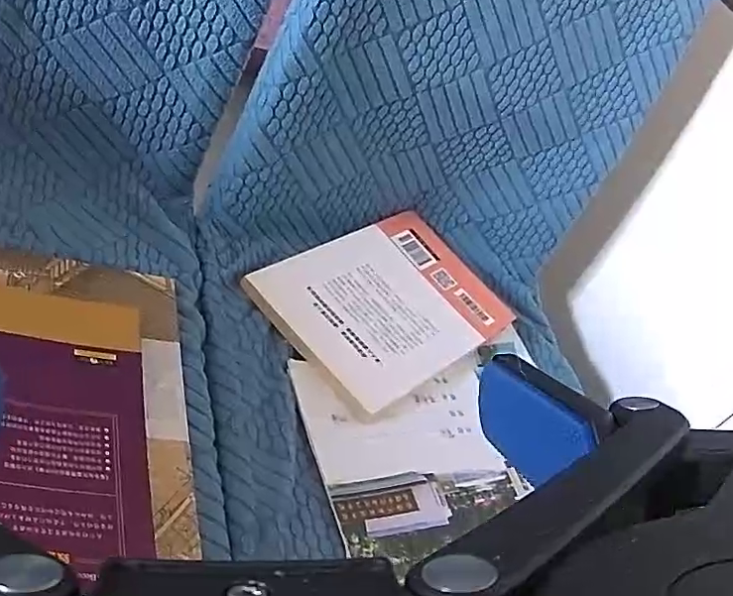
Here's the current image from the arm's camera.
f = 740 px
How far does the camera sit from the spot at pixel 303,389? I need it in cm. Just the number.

54.3

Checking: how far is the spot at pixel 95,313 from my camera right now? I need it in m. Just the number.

0.477

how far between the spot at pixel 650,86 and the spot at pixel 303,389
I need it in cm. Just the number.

41.4

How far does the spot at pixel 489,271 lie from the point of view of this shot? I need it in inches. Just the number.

29.3

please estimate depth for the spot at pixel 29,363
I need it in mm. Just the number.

423

